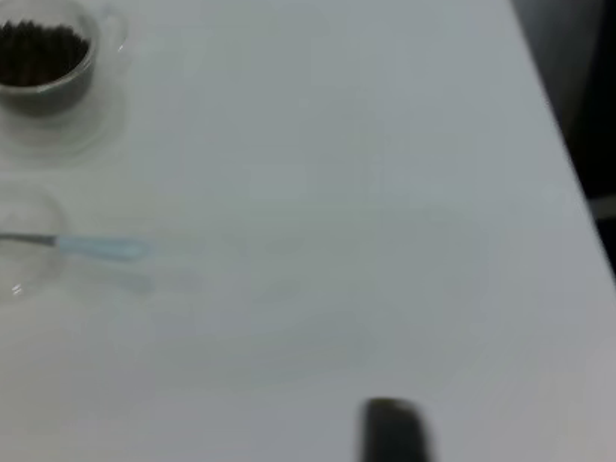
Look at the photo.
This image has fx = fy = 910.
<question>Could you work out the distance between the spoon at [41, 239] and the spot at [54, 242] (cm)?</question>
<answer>0.9 centimetres</answer>
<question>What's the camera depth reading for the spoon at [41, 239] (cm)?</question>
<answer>56.9 centimetres</answer>
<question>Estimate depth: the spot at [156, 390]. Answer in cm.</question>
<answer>52.3 centimetres</answer>
